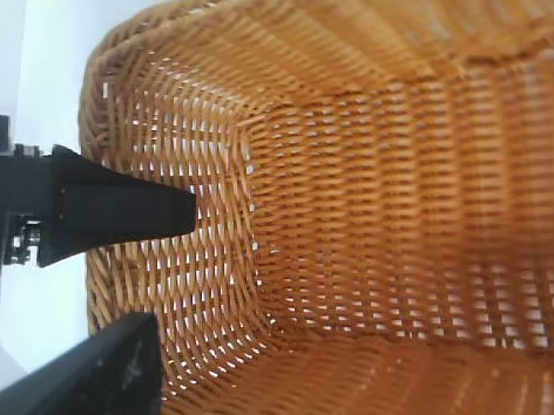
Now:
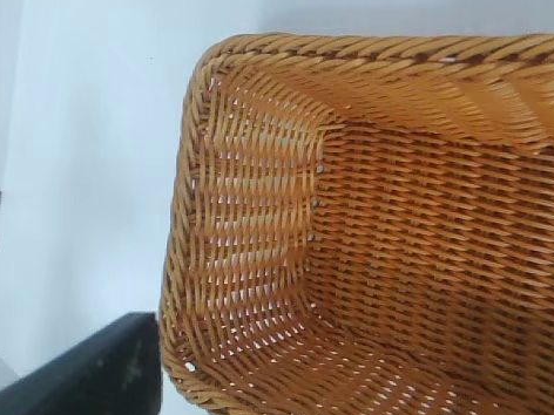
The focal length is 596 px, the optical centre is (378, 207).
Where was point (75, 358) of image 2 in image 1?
on the gripper
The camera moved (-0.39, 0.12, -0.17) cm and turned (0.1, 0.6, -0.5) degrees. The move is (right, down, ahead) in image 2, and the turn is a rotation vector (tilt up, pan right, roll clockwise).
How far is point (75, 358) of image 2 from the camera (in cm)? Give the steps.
Same point in image 1: it moves with the camera, so can't triangulate
Depth ≈ 9.6 cm
